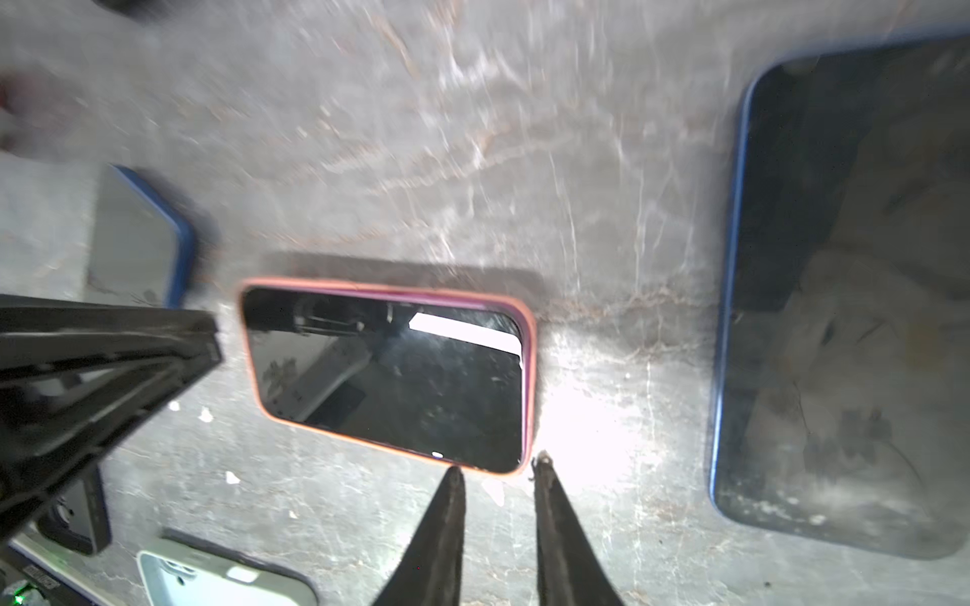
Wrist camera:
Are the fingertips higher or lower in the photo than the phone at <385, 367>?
lower
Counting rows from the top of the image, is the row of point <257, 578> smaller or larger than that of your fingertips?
larger
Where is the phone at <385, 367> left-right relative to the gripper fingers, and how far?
left: 4.8 cm
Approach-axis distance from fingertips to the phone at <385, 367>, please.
around 6.2 cm
